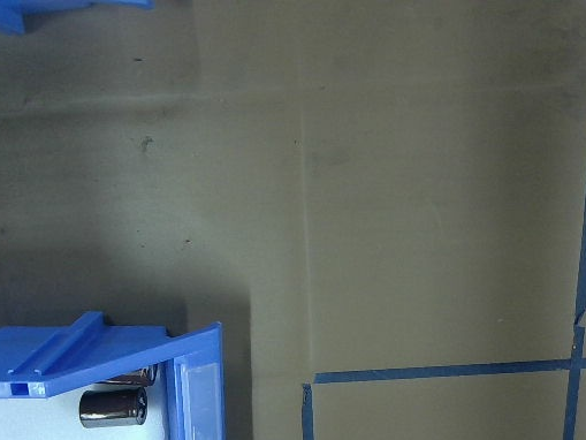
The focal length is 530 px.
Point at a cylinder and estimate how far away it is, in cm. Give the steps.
Position in the image: (119, 408)
Edge pixels: (80, 410), (147, 405)
Span in the image = √((147 − 80)² + (410 − 405)²) = 67 px
Actual span ≈ 5.1 cm
Depth = focal length × actual span ÷ span in the image = 530 × 5.1 ÷ 67 = 40.3 cm
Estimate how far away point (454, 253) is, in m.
0.44
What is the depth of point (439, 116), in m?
0.41
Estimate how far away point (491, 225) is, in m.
0.44
